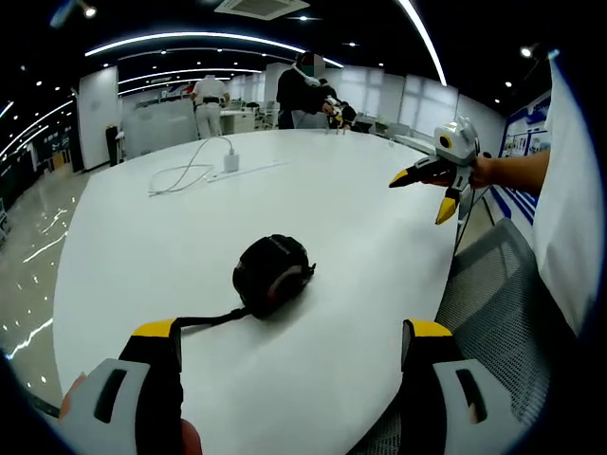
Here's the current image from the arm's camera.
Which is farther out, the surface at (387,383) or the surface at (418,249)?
The surface at (418,249)
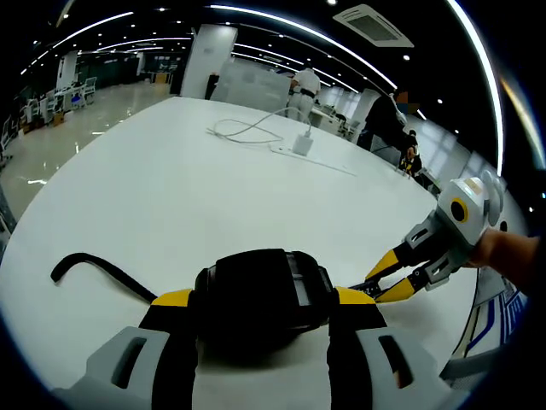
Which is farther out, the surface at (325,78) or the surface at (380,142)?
The surface at (325,78)
